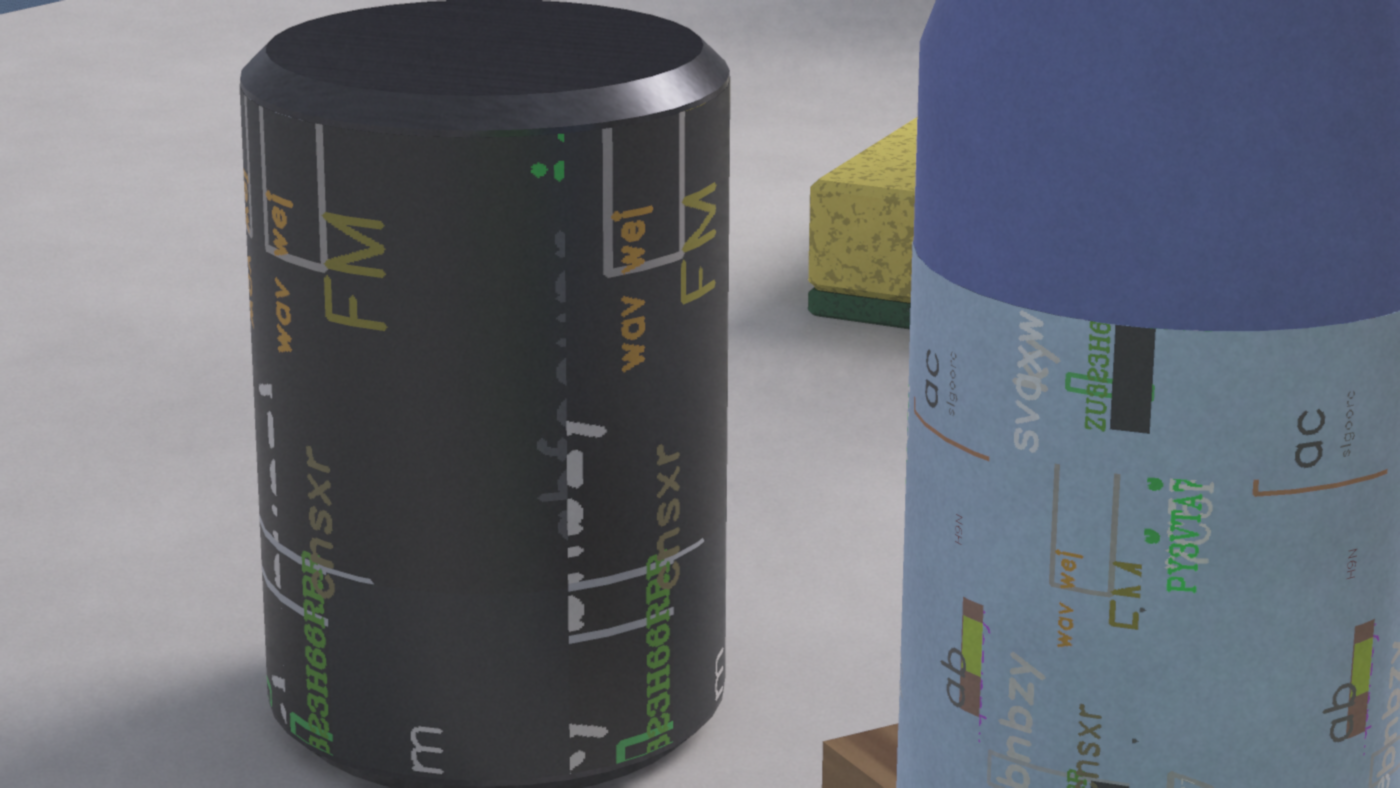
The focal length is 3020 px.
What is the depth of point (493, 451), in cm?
43.9
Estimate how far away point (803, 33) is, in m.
0.970
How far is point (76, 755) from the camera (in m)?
0.475
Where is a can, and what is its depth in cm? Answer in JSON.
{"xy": [490, 387], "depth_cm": 43.6}
